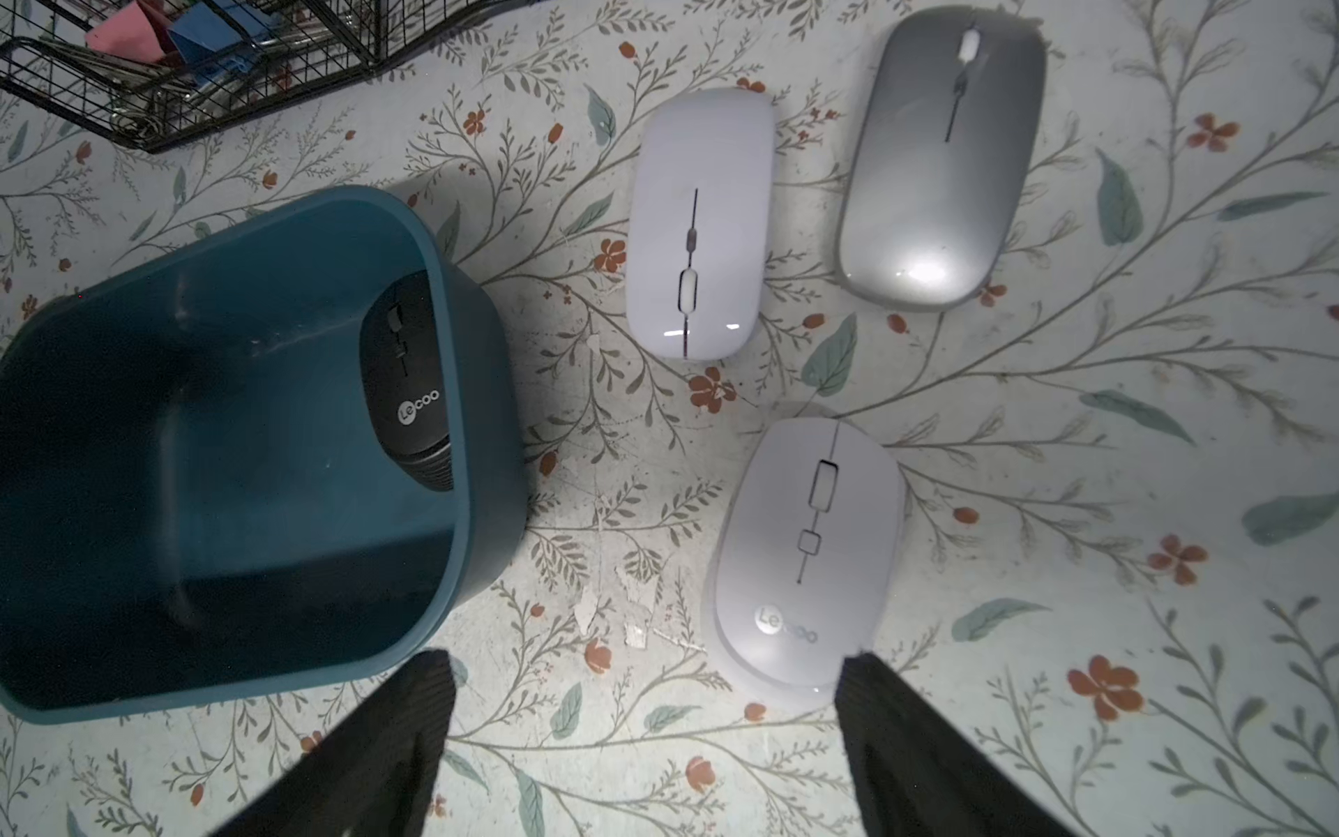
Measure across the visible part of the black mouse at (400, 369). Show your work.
Physical size: about 8.4 cm
Edges: (390, 285), (415, 480)
Size in pixels = sqrt((415 - 390)^2 + (480 - 285)^2) = 197 px
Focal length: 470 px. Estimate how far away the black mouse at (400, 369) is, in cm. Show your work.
Distance from the camera = focal length * physical size / size in pixels = 470 * 8.4 / 197 = 20.0 cm
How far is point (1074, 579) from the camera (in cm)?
16.5
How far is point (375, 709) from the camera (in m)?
0.075
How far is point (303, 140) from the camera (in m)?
0.280
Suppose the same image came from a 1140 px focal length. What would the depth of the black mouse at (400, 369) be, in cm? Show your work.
Distance from the camera = focal length * physical size / size in pixels = 1140 * 8.4 / 197 = 48.6 cm
